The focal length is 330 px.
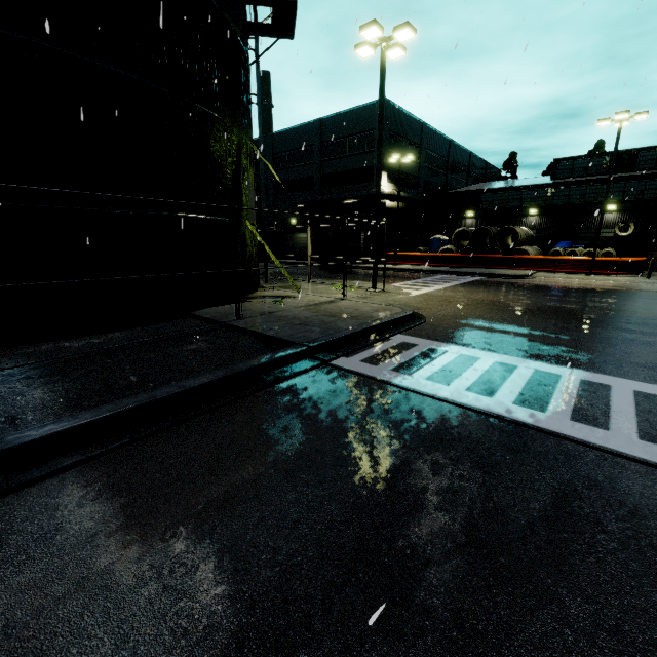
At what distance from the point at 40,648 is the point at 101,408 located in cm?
266

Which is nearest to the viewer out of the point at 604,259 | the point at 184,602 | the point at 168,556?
the point at 184,602

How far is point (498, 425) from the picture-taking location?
4352 millimetres

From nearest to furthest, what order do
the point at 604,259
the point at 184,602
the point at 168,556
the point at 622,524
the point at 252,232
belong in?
the point at 184,602 < the point at 168,556 < the point at 622,524 < the point at 252,232 < the point at 604,259

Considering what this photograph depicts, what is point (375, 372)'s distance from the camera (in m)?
6.13

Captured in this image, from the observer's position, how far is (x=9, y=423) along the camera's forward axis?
14.4ft

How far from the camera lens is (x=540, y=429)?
14.0 ft

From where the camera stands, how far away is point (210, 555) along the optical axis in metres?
2.52

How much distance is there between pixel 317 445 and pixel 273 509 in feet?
3.44

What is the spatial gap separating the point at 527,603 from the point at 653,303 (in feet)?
54.5

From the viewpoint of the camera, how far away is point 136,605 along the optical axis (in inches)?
85.8

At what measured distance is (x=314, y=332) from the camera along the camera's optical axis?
7.84 m

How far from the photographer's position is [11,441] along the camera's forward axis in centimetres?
345

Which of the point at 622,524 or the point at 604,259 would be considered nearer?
the point at 622,524

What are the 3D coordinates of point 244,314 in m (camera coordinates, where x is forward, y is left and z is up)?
(9.70, 2.47, 0.41)

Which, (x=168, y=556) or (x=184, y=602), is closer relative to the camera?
(x=184, y=602)

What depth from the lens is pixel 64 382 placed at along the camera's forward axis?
17.5 feet

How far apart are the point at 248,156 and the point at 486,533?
13.8 metres

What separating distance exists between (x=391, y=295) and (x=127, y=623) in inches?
527

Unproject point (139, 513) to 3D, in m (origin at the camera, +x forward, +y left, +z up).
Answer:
(2.91, 1.68, -1.64)

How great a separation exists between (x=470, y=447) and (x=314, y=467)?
187 cm

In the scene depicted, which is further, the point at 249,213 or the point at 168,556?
the point at 249,213

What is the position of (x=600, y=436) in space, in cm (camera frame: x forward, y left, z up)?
(411, -339, -135)
